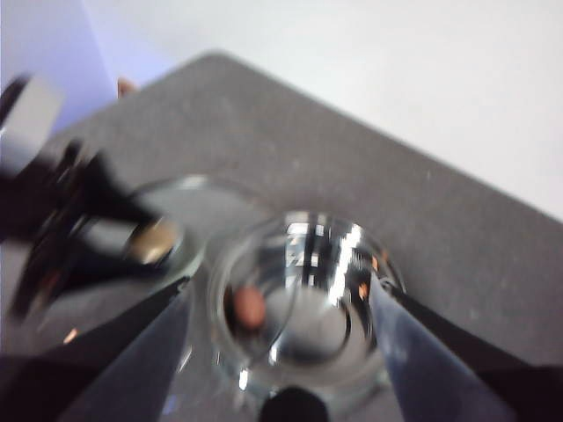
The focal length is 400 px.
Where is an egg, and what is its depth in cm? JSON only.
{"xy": [249, 303], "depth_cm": 49.6}
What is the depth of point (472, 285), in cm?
62.4
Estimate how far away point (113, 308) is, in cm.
58.5
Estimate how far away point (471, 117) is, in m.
0.69
